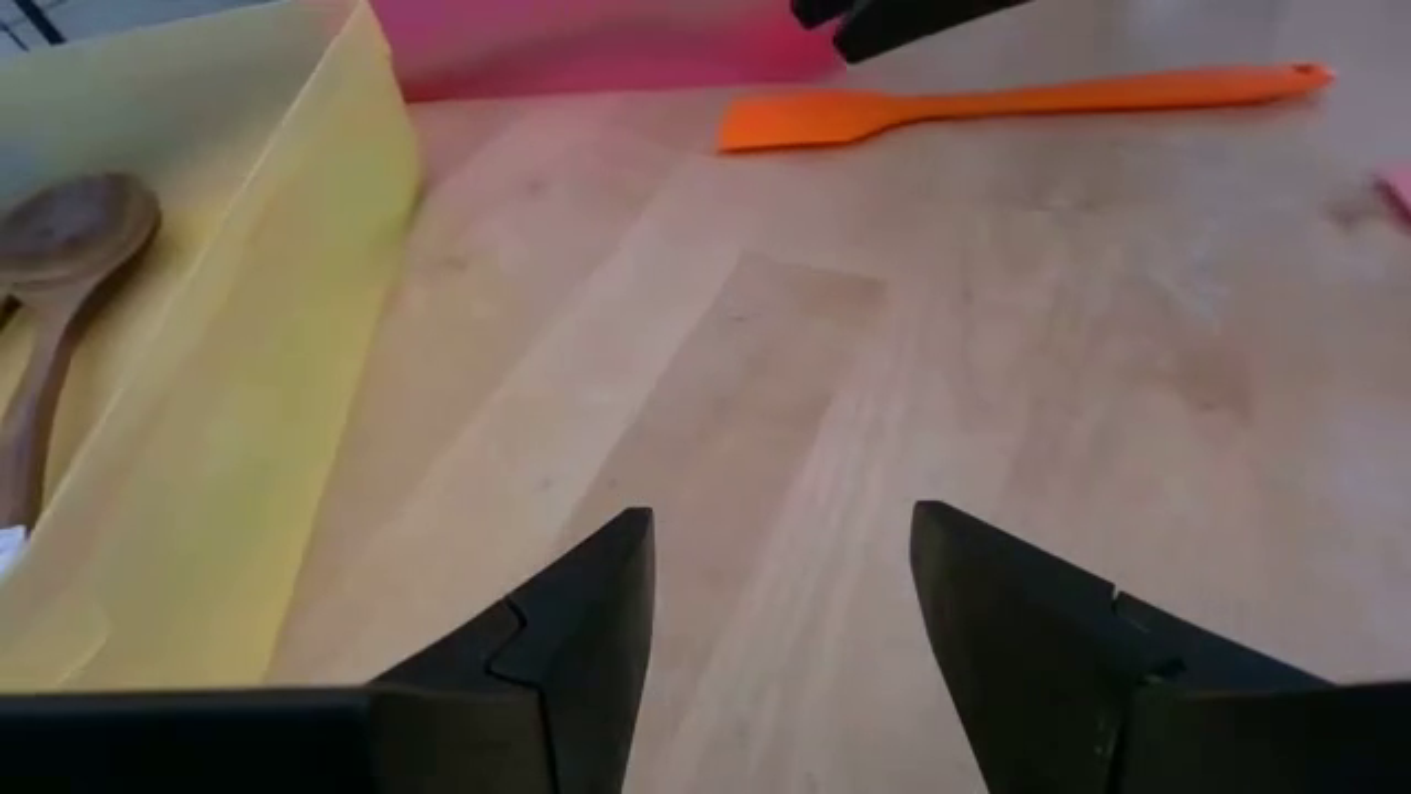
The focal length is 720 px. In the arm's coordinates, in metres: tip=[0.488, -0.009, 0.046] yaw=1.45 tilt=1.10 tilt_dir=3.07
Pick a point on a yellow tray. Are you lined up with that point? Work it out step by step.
Yellow tray: pixel (243, 420)
Spot straight below the gripper: (786, 663)
Offset right in the image ≈ -0.122 m
Offset up in the image ≈ 0.051 m
Image right, in the arm's axes = (cos(yaw), sin(yaw)) = (cos(1.45), sin(1.45)) = (0.121, 0.993)
Image up, in the arm's axes = (-sin(yaw), cos(yaw)) = (-0.993, 0.121)
Move = offset right × image right + offset up × image up = -0.122 × (0.121, 0.993) + 0.051 × (-0.993, 0.121) = (-0.065, -0.115) m
New position = tip + move = (0.488, -0.009) + (-0.065, -0.115) = (0.423, -0.124) m
Length of the move = √((-0.065)² + (-0.115)²) = 0.132 m
Lined up (within 0.02 m)? 0.132 ≥ 0.02, so no
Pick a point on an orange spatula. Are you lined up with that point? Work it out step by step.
Orange spatula: pixel (1015, 104)
Spot straight below the gripper: (786, 663)
Offset right in the image ≈ 0.098 m
Offset up in the image ≈ 0.195 m
Image right, in the arm's axes = (cos(yaw), sin(yaw)) = (cos(1.45), sin(1.45)) = (0.121, 0.993)
Image up, in the arm's axes = (-sin(yaw), cos(yaw)) = (-0.993, 0.121)
Move = offset right × image right + offset up × image up = 0.098 × (0.121, 0.993) + 0.195 × (-0.993, 0.121) = (-0.182, 0.121) m
New position = tip + move = (0.488, -0.009) + (-0.182, 0.121) = (0.306, 0.112) m
Length of the move = √((-0.182)² + 0.121²) = 0.219 m
Lined up (within 0.02 m)? 0.219 ≥ 0.02, so no
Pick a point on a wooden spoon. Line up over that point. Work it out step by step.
Wooden spoon: pixel (54, 263)
Spot straight below the gripper: (786, 663)
Offset right in the image ≈ -0.262 m
Offset up in the image ≈ 0.160 m
Image right, in the arm's axes = (cos(yaw), sin(yaw)) = (cos(1.45), sin(1.45)) = (0.121, 0.993)
Image up, in the arm's axes = (-sin(yaw), cos(yaw)) = (-0.993, 0.121)
Move = offset right × image right + offset up × image up = -0.262 × (0.121, 0.993) + 0.160 × (-0.993, 0.121) = (-0.191, -0.241) m
New position = tip + move = (0.488, -0.009) + (-0.191, -0.241) = (0.297, -0.250) m
Length of the move = √((-0.191)² + (-0.241)²) = 0.308 m
Already lined up (within 0.02 m)? 0.308 ≥ 0.02, so no
